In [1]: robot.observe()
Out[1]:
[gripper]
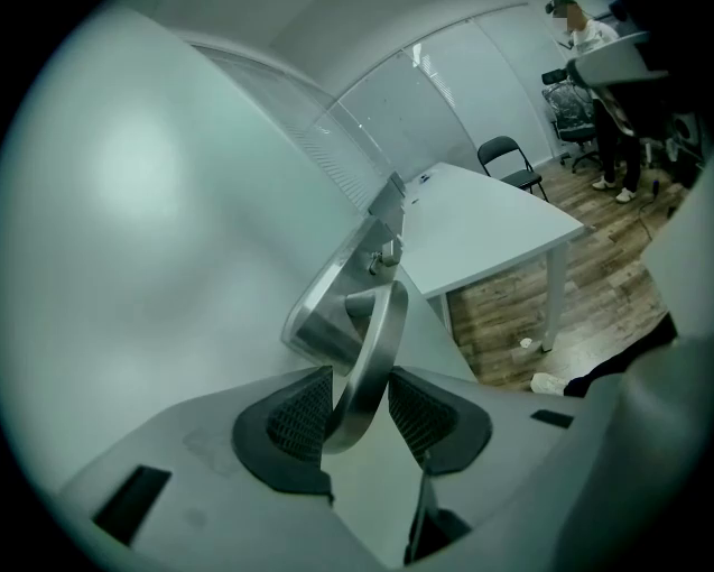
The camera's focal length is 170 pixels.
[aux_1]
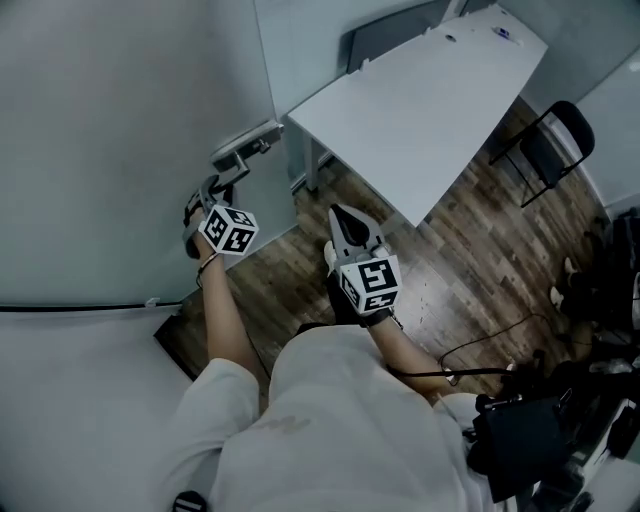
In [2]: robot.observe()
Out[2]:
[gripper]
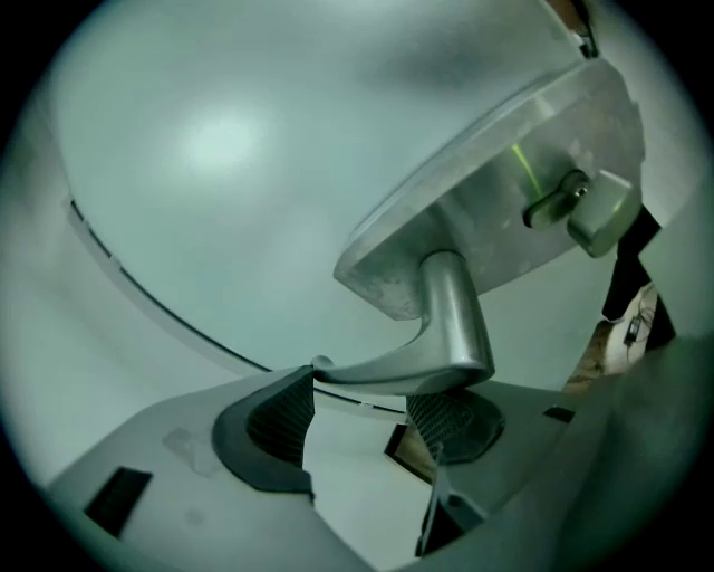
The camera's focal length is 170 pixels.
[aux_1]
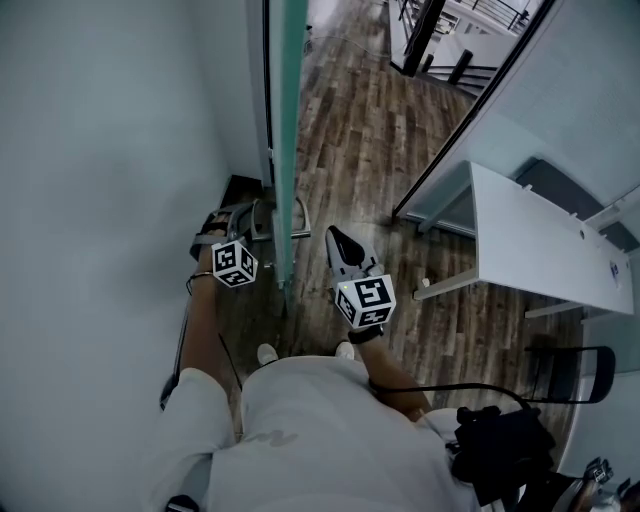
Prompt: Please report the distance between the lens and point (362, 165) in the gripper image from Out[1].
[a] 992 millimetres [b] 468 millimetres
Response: [a] 992 millimetres

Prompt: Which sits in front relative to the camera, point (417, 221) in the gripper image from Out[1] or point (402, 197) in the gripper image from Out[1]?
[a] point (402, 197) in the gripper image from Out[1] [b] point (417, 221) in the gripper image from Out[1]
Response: [b] point (417, 221) in the gripper image from Out[1]

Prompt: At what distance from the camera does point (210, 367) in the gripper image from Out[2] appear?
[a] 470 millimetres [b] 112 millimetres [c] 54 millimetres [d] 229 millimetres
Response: [a] 470 millimetres

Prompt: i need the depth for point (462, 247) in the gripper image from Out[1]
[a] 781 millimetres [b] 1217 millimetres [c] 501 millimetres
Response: [c] 501 millimetres

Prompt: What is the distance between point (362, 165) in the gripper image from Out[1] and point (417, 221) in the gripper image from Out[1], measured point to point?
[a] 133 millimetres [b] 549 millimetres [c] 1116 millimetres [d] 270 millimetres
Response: [b] 549 millimetres

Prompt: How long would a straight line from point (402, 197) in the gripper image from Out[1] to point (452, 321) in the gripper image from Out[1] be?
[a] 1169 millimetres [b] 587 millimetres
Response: [a] 1169 millimetres

